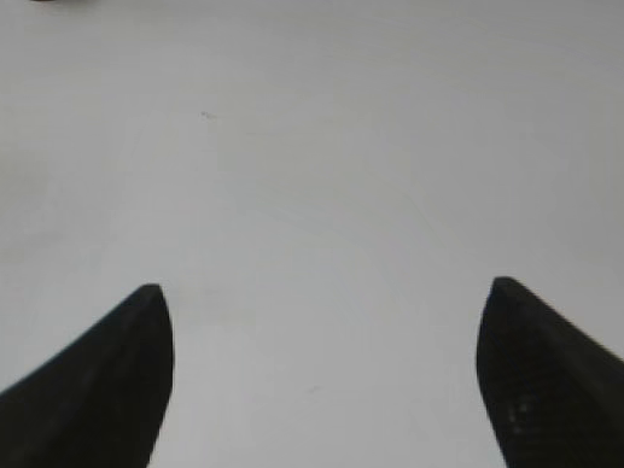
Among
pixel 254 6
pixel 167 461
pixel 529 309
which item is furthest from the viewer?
pixel 254 6

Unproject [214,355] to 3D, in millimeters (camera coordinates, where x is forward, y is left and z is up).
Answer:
(335, 54, -67)

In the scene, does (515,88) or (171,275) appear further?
(515,88)

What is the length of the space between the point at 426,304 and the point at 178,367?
146 millimetres

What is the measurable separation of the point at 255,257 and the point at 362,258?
0.067 m

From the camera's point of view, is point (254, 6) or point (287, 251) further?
point (254, 6)

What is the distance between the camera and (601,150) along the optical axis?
0.424 metres

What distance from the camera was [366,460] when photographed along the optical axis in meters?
0.303

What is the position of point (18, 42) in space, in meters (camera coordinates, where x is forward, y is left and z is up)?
(0.486, 0.237, 0.155)

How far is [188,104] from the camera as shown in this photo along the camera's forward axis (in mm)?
448

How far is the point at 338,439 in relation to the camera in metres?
0.309

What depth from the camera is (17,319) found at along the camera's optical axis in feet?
1.139

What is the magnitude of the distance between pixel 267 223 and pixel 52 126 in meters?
0.179

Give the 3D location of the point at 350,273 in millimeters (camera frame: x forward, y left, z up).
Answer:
(365, -24, -24)

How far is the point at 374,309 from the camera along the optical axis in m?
0.351

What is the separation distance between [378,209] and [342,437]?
0.490 ft

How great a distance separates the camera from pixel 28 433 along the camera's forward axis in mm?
72

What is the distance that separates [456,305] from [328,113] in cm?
17.7

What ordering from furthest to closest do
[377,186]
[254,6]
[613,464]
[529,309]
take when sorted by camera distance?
[254,6] → [377,186] → [529,309] → [613,464]

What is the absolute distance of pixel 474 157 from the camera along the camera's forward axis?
42.0 cm

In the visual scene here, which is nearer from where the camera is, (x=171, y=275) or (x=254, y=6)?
(x=171, y=275)

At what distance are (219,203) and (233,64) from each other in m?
0.140

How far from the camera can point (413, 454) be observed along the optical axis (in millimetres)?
305
